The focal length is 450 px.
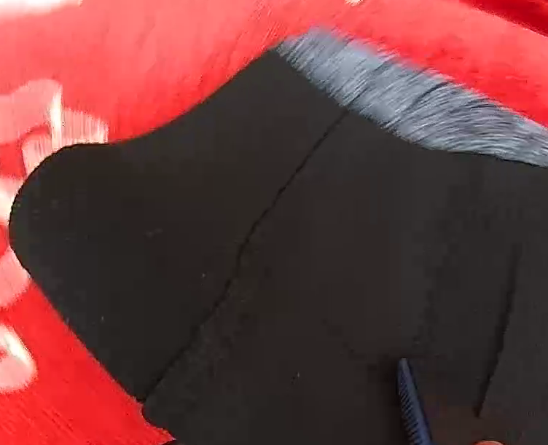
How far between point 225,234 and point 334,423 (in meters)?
0.06

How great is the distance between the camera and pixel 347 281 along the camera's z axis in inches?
4.71

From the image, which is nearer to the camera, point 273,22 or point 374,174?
point 374,174

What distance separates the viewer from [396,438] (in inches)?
3.70

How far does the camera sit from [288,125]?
0.483 feet

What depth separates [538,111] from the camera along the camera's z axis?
0.18 m

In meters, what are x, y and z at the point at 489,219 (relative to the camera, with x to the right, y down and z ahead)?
(0.068, -0.001, 0.131)

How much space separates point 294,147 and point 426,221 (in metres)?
0.05

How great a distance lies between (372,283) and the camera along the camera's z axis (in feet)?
0.39

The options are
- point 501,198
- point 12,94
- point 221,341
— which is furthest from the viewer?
point 12,94

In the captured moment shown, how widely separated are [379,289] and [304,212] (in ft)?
0.10

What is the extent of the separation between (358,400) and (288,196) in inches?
2.42

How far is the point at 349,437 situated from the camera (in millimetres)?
92

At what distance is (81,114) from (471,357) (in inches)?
6.90

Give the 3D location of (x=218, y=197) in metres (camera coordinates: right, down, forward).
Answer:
(-0.016, -0.007, 0.129)

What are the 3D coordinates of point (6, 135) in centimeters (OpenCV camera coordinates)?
(-12.1, -4.0, 17.5)

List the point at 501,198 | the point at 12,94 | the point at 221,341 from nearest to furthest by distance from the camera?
the point at 221,341
the point at 501,198
the point at 12,94

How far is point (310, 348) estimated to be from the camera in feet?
0.35

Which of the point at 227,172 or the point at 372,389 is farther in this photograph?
the point at 227,172

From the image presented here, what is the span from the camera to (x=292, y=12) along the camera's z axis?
20.4 centimetres

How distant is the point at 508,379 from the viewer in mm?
106

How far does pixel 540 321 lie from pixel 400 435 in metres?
0.06

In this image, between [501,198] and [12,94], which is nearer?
[501,198]
